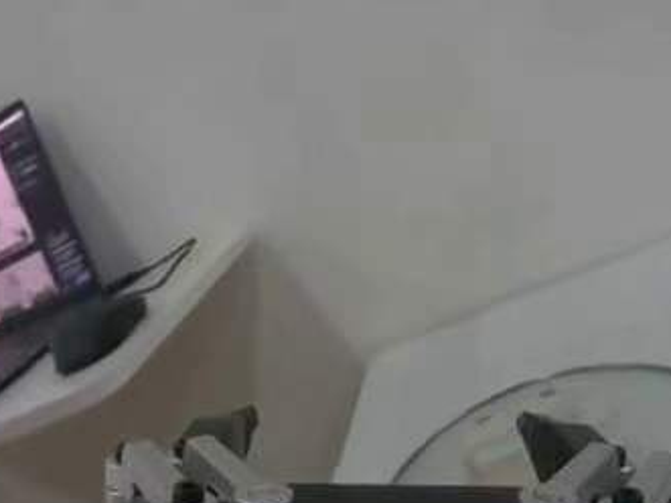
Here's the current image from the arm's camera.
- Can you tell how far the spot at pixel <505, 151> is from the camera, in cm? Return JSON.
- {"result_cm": 69.6}
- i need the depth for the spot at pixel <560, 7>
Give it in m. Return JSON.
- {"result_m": 0.638}
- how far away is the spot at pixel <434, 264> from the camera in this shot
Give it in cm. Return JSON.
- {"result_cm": 75.4}
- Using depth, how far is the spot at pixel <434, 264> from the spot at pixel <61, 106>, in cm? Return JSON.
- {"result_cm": 46.5}
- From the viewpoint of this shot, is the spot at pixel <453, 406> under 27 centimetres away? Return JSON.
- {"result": false}
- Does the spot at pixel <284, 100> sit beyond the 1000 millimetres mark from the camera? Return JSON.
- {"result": false}
